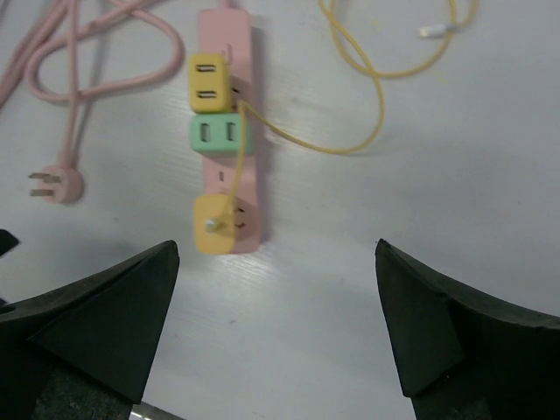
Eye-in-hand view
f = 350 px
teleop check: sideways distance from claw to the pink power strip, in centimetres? Probably 4.7 centimeters left.
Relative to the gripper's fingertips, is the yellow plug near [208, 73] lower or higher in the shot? In the shot, the yellow plug near [208, 73] appears higher than the gripper's fingertips.
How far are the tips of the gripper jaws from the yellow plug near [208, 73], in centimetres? Around 14.6 centimeters, I'd say.
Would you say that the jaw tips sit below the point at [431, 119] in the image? Yes.
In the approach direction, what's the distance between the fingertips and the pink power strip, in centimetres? Approximately 20.7 centimeters.
